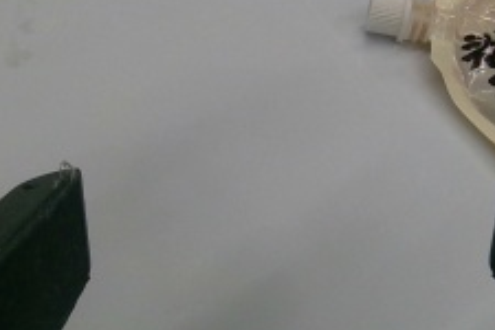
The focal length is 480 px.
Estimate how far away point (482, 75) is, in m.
0.19
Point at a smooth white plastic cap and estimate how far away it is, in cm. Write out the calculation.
Pixel: (390, 5)
Edge pixels: (368, 12), (409, 18)
Size in the image = √((409 - 368)² + (18 - 12)²) = 41 px
Physical size ≈ 1.7 cm
Depth = focal length · physical size / size in the image = 480 · 1.7 / 41 = 19.9 cm
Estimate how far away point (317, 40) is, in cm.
21.5
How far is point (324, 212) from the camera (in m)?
0.17
